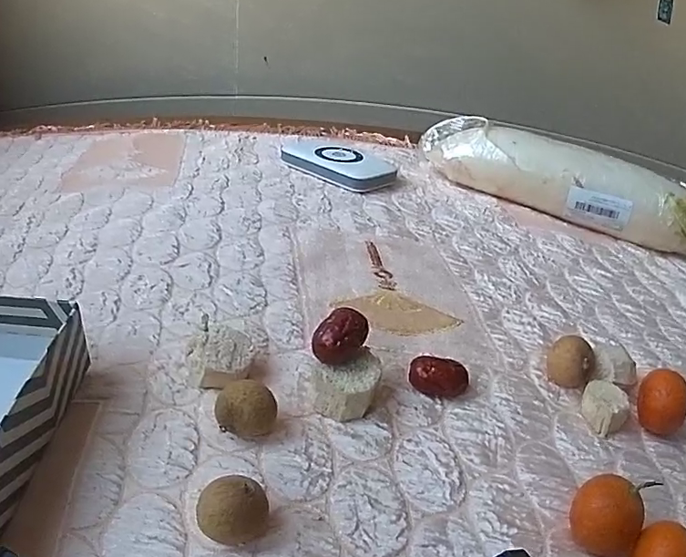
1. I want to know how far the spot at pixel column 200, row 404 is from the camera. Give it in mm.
It's 236 mm away.
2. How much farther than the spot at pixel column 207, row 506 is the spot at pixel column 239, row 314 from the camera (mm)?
125 mm farther.
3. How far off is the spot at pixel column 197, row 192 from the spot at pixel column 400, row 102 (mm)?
~460 mm
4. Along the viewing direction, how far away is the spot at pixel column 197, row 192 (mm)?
Its depth is about 428 mm.
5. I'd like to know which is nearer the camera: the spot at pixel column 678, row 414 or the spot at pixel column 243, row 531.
That's the spot at pixel column 243, row 531.
